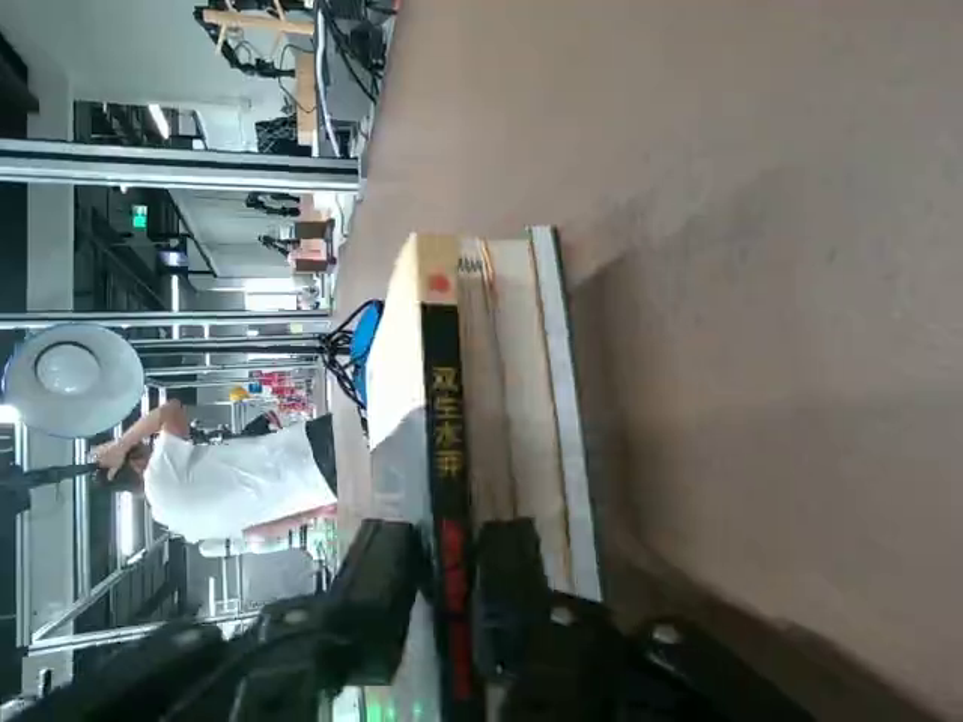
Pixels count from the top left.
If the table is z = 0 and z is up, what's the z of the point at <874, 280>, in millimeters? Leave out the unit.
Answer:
0
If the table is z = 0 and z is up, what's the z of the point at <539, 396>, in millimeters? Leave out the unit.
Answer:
16
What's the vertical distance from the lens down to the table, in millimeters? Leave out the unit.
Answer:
91
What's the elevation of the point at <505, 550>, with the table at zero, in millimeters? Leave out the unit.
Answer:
49
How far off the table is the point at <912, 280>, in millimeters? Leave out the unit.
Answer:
0
